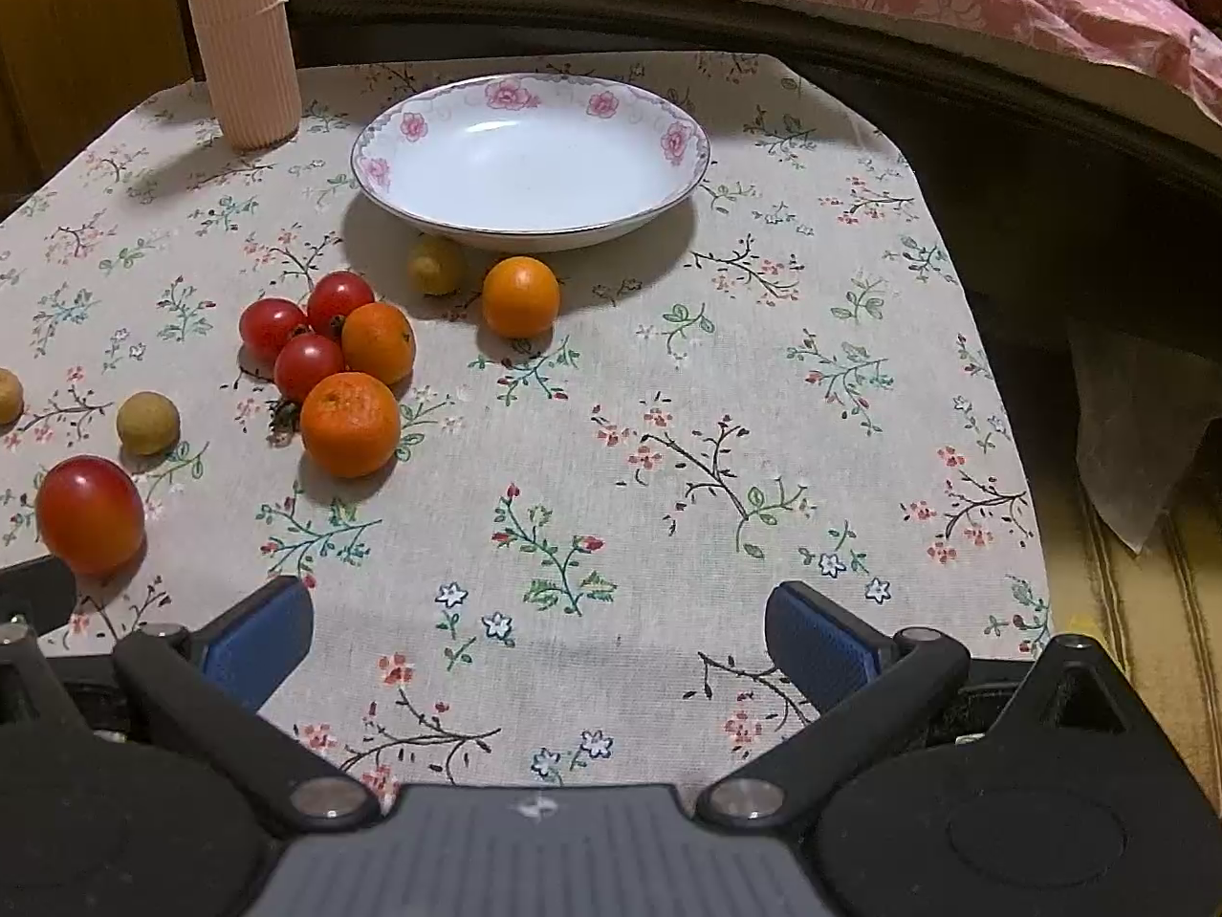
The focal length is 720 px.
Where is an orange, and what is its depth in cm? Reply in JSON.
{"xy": [521, 295], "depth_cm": 27.9}
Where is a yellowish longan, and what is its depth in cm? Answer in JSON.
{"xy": [435, 265], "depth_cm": 29.7}
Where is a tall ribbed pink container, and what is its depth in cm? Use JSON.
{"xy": [239, 7], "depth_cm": 34.3}
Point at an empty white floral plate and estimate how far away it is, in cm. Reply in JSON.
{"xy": [387, 136], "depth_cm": 36.5}
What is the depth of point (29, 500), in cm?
24.2
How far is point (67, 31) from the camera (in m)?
0.62
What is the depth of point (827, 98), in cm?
38.8
